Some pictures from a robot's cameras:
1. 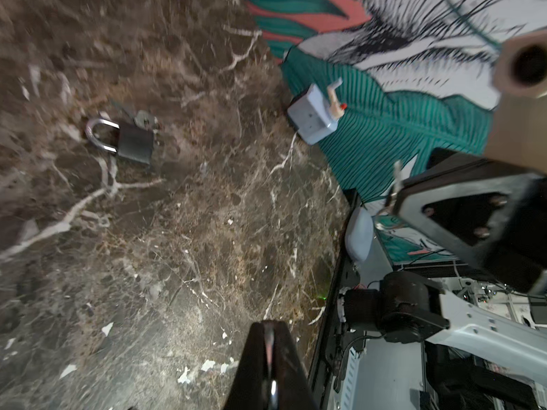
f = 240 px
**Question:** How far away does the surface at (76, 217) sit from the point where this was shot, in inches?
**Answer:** 6.8 inches.

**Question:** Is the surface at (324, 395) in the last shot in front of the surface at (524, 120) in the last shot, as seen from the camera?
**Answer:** No.

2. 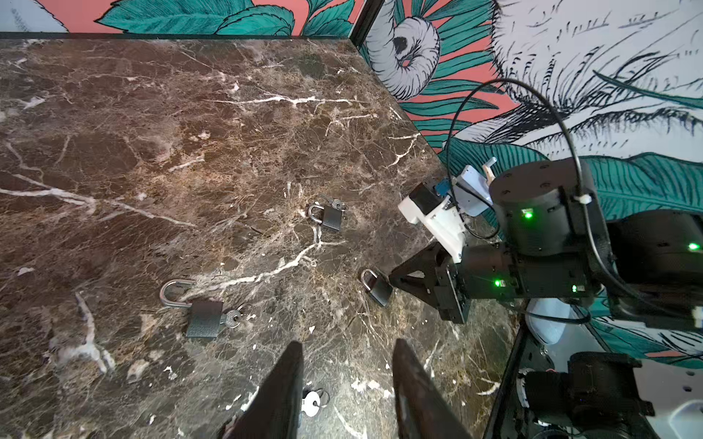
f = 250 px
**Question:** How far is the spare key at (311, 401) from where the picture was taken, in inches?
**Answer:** 10.2 inches.

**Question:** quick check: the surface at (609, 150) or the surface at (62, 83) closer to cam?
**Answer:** The surface at (62, 83).

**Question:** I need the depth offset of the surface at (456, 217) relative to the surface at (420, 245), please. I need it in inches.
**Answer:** -6.1 inches.

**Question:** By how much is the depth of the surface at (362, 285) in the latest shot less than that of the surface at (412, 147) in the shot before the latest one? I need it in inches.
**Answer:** 7.1 inches.

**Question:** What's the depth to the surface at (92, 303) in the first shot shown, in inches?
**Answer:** 6.7 inches.

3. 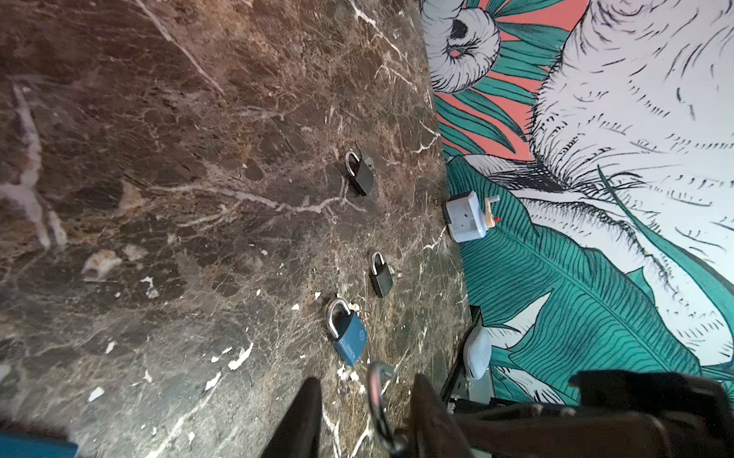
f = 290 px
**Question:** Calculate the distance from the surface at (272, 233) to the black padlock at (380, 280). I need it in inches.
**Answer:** 6.2 inches.

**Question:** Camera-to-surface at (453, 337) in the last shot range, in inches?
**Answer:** 22.8 inches.

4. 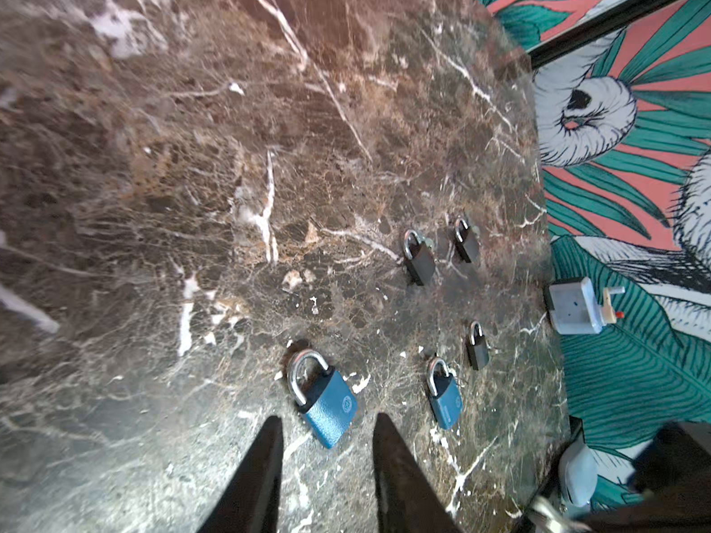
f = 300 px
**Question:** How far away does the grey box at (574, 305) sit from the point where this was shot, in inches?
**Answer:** 22.1 inches.

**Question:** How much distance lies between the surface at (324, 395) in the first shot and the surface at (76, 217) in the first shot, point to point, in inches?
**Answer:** 14.9 inches.

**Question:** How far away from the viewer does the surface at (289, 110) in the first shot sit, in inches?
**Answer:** 17.0 inches.

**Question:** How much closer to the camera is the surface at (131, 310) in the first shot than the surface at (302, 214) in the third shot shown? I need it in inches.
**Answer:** 3.3 inches.

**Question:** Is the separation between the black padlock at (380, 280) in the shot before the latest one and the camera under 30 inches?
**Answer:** Yes.

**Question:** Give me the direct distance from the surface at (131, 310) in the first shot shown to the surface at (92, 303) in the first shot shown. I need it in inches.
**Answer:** 1.1 inches.

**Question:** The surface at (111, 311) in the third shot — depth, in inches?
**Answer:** 6.0 inches.

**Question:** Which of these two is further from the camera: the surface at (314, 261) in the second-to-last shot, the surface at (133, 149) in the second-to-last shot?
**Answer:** The surface at (314, 261) in the second-to-last shot.

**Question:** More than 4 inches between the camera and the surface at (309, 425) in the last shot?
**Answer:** Yes.

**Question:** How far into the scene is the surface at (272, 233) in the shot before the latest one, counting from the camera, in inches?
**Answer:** 9.5 inches.

